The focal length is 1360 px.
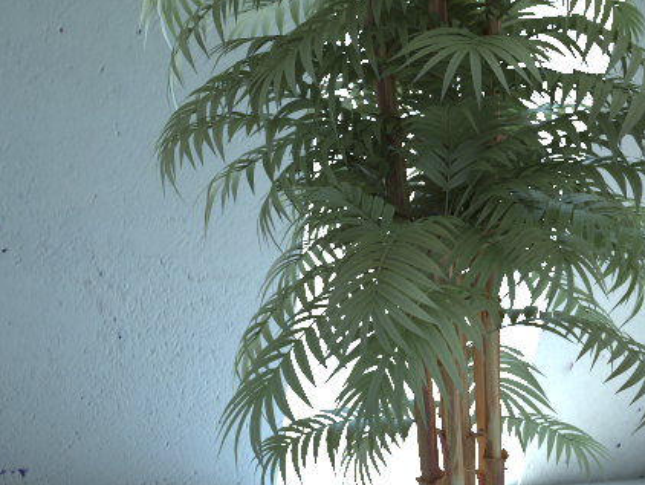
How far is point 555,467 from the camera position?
3977 mm

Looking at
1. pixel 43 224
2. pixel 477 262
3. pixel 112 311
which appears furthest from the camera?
pixel 112 311

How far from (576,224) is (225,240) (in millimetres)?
1535

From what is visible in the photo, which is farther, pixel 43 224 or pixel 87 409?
pixel 87 409

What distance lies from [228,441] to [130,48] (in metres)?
1.24

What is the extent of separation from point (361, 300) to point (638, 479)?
273 cm

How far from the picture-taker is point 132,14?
9.14 ft

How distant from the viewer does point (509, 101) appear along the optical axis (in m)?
2.10

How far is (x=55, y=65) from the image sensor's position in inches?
111

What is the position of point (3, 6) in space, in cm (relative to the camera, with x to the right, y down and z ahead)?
(-65, -48, 271)

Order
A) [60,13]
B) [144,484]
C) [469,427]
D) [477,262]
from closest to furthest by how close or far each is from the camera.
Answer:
[477,262]
[469,427]
[60,13]
[144,484]

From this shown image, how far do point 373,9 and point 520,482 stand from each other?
2.45 meters

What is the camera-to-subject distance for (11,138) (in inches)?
114

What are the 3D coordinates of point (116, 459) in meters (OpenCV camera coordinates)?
(-0.55, 0.58, 3.58)

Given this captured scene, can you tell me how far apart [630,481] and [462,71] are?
2469 mm

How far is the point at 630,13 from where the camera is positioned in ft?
7.07

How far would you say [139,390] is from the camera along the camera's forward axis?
3446mm

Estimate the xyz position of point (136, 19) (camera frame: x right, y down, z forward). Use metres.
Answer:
(-0.39, -0.47, 2.80)

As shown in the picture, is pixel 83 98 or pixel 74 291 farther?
pixel 74 291

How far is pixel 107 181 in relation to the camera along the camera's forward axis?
303cm

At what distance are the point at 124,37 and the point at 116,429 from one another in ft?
3.80

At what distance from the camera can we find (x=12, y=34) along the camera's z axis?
275cm

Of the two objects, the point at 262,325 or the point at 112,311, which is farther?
the point at 112,311
